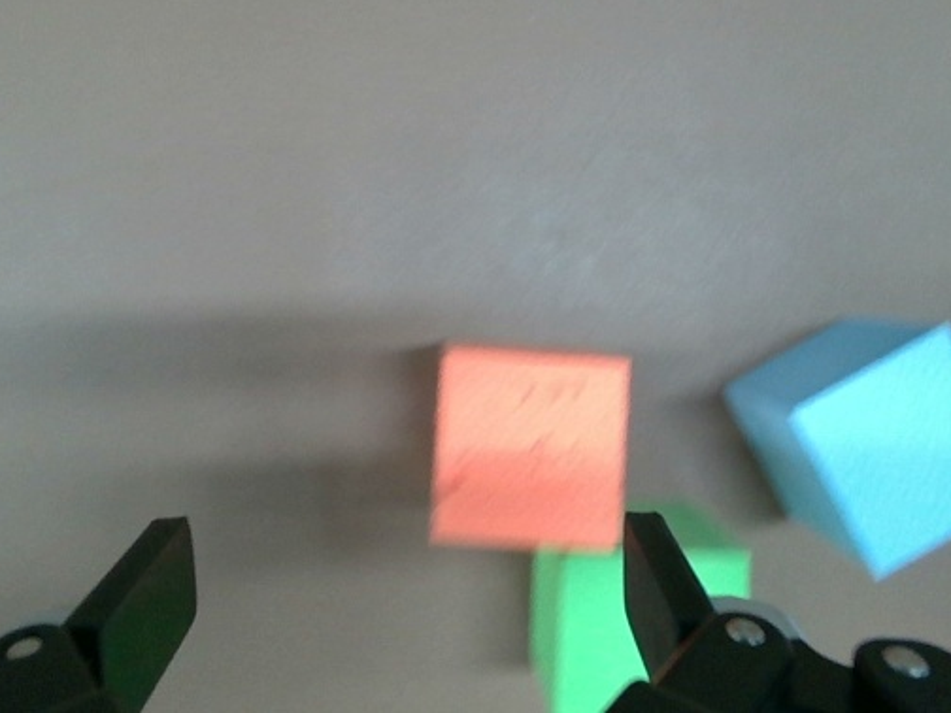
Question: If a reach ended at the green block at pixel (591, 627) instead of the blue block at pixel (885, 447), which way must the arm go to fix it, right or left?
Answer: Right

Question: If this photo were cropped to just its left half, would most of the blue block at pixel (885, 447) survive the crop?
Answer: No

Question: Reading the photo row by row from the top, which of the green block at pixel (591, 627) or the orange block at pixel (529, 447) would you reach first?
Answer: The orange block

